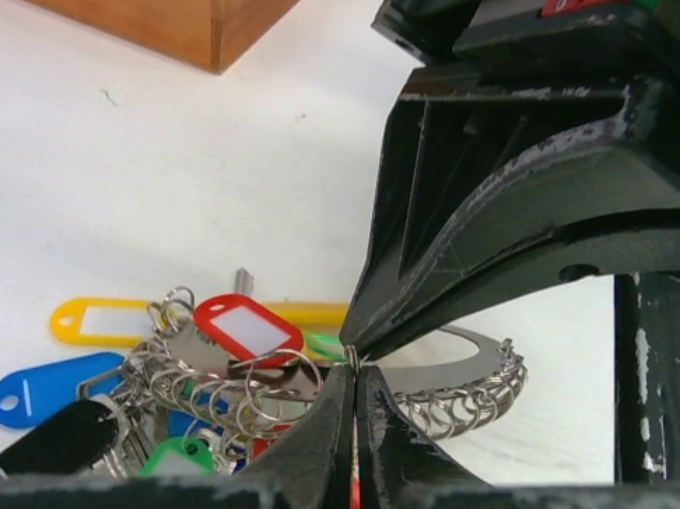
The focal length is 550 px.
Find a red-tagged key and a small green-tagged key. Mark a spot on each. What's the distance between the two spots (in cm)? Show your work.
Red-tagged key: pixel (234, 320), depth ≈ 17.9 cm
Small green-tagged key: pixel (181, 455), depth ≈ 18.1 cm
Difference in the image plane ≈ 4.8 cm
Depth difference = 18.1 − 17.9 = 0.2 cm
Distance = √(difference in the image plane² + depth difference²) = √(4.8² + 0.2²) = 4.8 cm
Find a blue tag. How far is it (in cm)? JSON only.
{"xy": [28, 395], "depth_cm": 19.3}
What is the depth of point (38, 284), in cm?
22.6
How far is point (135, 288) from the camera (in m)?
0.235
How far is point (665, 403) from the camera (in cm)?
25.9
